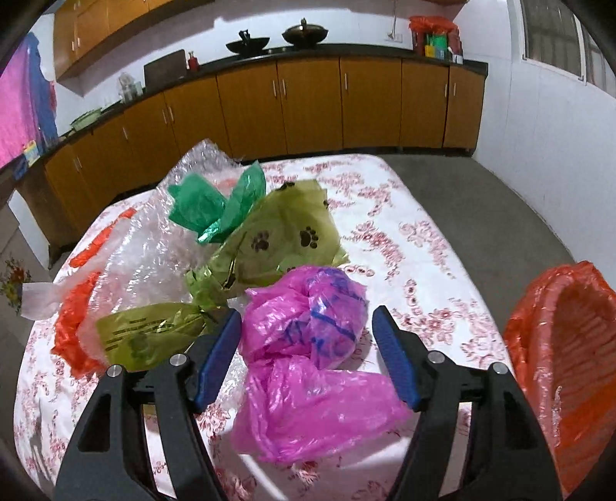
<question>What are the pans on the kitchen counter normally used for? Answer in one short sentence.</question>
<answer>They are normally used for cooking food.</answer>
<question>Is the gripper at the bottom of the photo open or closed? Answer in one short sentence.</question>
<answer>The gripper is open.</answer>
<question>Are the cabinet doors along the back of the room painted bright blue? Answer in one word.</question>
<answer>No</answer>
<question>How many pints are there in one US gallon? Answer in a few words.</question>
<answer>Eight pints</answer>
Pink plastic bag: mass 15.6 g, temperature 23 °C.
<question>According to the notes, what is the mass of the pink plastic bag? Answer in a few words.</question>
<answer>15.6 g</answer>
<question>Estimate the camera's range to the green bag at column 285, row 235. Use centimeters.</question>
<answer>17.4 centimeters.</answer>
